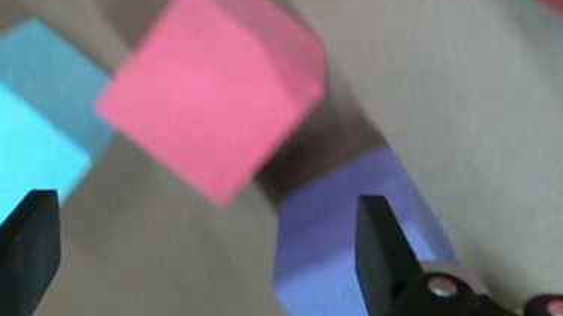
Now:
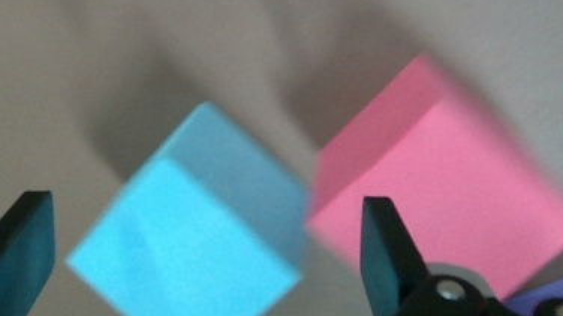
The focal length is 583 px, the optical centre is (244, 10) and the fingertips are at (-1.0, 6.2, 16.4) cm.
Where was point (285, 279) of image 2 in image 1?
[79, 164]
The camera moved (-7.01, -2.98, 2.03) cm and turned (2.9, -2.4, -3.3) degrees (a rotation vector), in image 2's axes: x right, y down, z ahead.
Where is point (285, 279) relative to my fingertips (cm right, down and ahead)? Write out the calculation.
Same point in image 1: (79, 164)
Lens distortion: small
Corrected for the turn = (79, 164) rotated by (-2.9, 2.4, 3.3) degrees = (93, 185)
Disparity in x = 93 - 285 = -192 px
Pixels from centre = 93 - 244 = -151 px
Depth = (focal length * move right - pixels from centre * move ahead) / disparity = (583 * (-7.01) - (-151) * 2.03) / (-192) = (-4086.83 - (-306.53)) / (-192) = -3780.3 / (-192) = 19.7 cm
Right of the camera = (x - centre x) * depth / focal length = (285 - 244) * 19.7 / 583 = 1.4 cm
Down from the camera = (y - centre y) * depth / focal length = (279 - 10) * 19.7 / 583 = 9.1 cm
Offset = (right, down, depth) - fingertips = (1.4, 9.1, 19.7) - (-1.0, 6.2, 16.4) = (2.4, 2.9, 3.3) cm
Is that point where the fingertips would close? no
